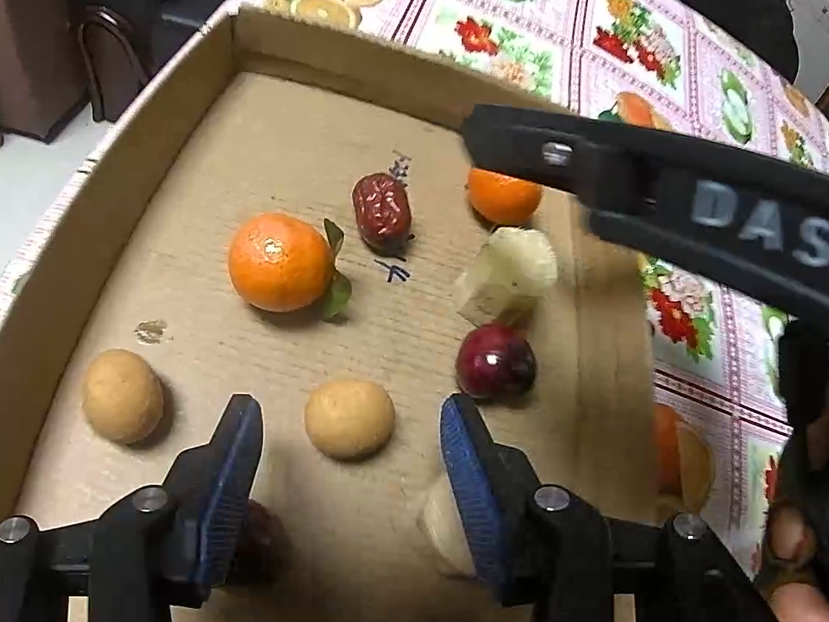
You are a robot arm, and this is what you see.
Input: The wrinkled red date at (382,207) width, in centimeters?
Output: 2.1 centimeters
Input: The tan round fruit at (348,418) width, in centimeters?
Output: 2.8 centimeters
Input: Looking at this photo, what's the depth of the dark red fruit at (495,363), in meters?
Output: 0.155 meters
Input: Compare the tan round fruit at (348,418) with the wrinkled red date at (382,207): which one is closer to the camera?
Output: the tan round fruit
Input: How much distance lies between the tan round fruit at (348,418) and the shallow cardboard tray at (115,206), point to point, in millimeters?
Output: 114 millimeters
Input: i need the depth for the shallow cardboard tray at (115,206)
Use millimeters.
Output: 164 millimeters
